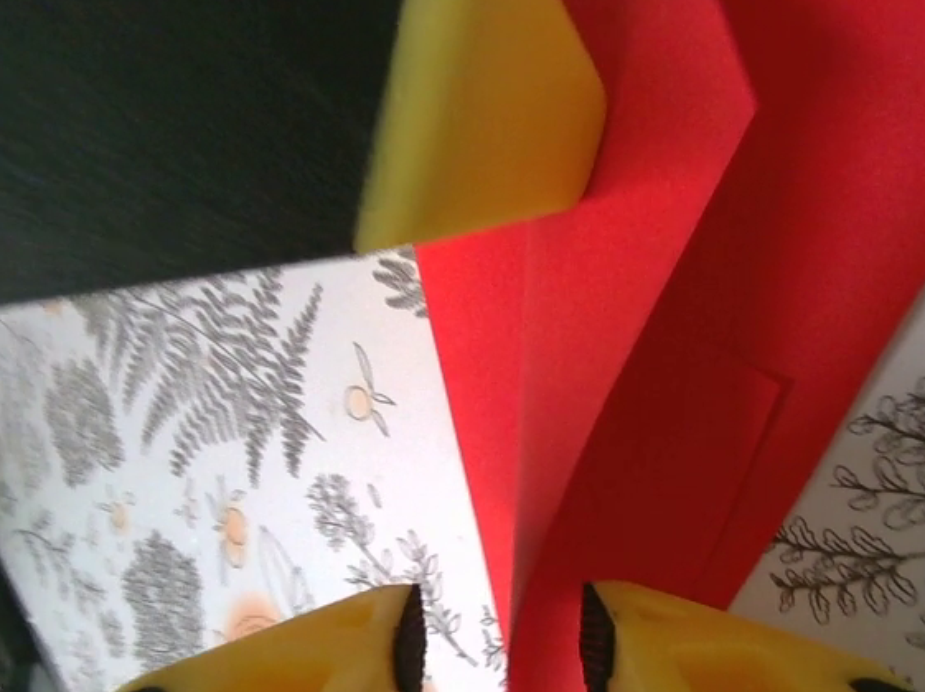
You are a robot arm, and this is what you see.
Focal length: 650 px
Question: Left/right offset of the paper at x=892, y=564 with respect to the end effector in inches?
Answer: right: 2.0 in

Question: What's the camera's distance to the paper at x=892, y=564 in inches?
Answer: 3.3 in

